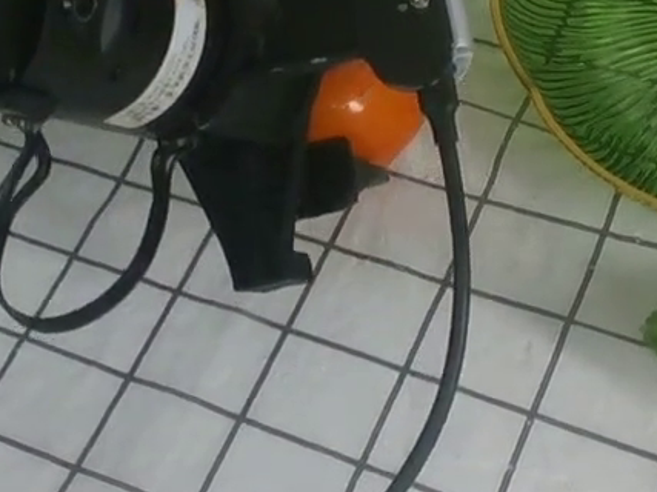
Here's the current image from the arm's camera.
<question>the spot at pixel (57,457) further from lens than the spot at pixel (50,149)</question>
<answer>No.</answer>
<question>Report the point-to-point distance between the spot at pixel (426,272) and the spot at pixel (205,269).</question>
<answer>Taking depth into account, the spot at pixel (426,272) and the spot at pixel (205,269) are 86mm apart.</answer>
<question>depth from camera for the persimmon near (368,111)</question>
<answer>The distance between the lens and the persimmon near (368,111) is 508mm.</answer>
<question>Can you measure the persimmon near (368,111) to the spot at pixel (399,388)?</question>
<answer>The persimmon near (368,111) and the spot at pixel (399,388) sit about 101mm from each other.</answer>
<question>Give the depth of the spot at pixel (205,269) relative to the camera.</question>
<answer>In camera coordinates, the spot at pixel (205,269) has a depth of 544mm.</answer>
<question>From where this photo was taken, how far away is the spot at pixel (510,8)?</question>
<answer>The depth at the spot at pixel (510,8) is 556mm.</answer>
<question>Are the camera and the spot at pixel (17,377) more than 200mm apart?</question>
<answer>Yes.</answer>
<question>So how far away from us is the spot at pixel (426,272) in this picture?</question>
<answer>The z-distance from the camera to the spot at pixel (426,272) is 532mm.</answer>
